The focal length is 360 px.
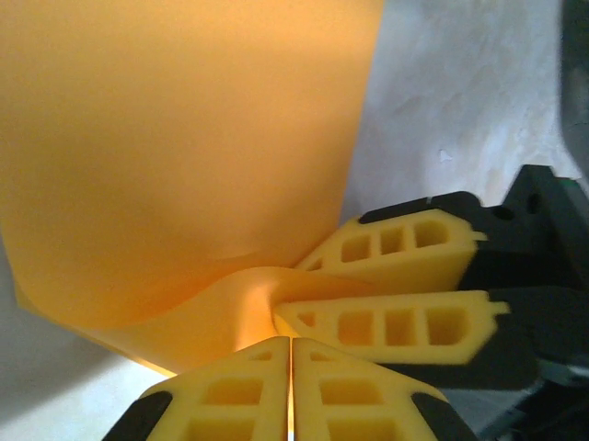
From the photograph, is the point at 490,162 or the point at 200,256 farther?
the point at 490,162

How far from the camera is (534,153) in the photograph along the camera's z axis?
294 millimetres

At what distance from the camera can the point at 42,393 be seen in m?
0.08

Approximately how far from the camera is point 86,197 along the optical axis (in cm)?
7.5

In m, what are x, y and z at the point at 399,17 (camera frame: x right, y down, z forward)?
(0.039, -0.072, 0.125)

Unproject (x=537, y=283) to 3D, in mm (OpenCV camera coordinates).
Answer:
(73, 18, 105)

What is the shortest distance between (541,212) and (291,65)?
8.7cm

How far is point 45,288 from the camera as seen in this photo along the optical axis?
0.245 ft

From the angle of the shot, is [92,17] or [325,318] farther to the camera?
[325,318]

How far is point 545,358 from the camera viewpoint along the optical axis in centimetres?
7.8

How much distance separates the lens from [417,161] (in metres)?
0.17

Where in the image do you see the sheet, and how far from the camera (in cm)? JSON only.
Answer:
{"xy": [184, 138], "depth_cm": 8.5}

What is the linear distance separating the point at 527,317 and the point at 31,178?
11.0cm

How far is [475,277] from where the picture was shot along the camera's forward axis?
11.1 centimetres

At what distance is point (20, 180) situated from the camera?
66mm

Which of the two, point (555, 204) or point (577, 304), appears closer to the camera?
point (577, 304)

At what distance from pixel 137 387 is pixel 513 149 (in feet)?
0.90
